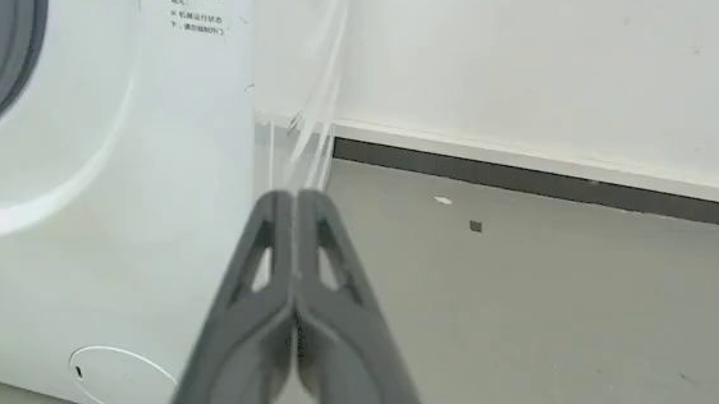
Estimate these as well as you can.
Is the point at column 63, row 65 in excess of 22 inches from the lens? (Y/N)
N
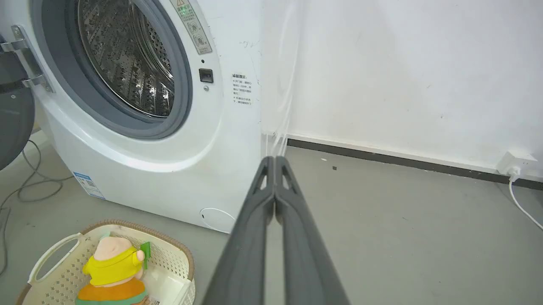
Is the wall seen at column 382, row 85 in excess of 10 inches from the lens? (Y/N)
Y
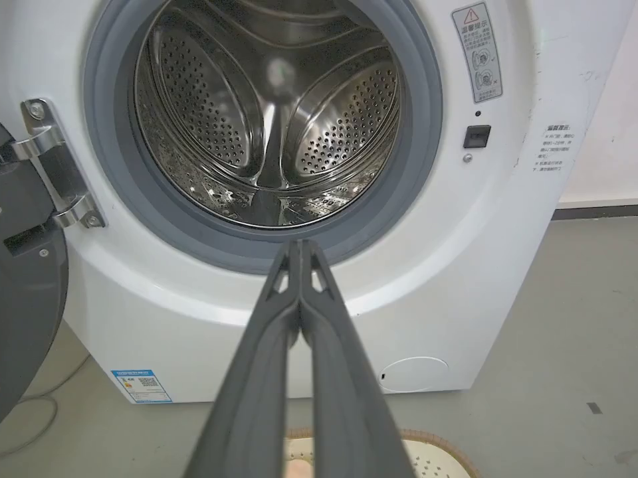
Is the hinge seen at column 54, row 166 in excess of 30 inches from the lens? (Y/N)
N
